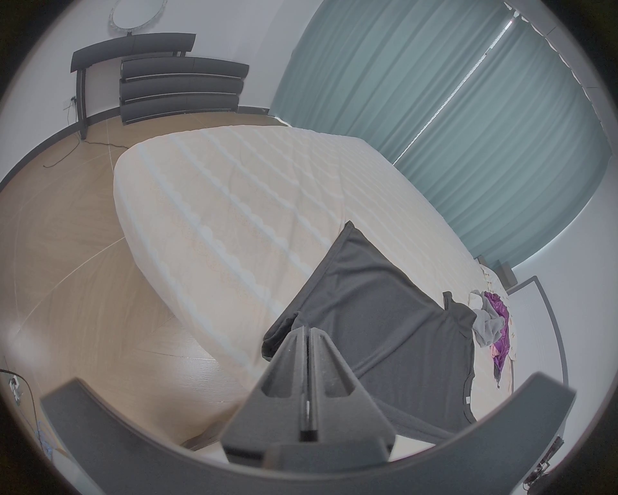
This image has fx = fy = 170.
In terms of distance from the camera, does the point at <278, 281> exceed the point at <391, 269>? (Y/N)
N

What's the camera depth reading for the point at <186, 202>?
21.6 cm

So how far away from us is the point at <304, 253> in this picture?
27.2 cm

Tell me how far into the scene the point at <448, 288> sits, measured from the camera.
46.3 cm

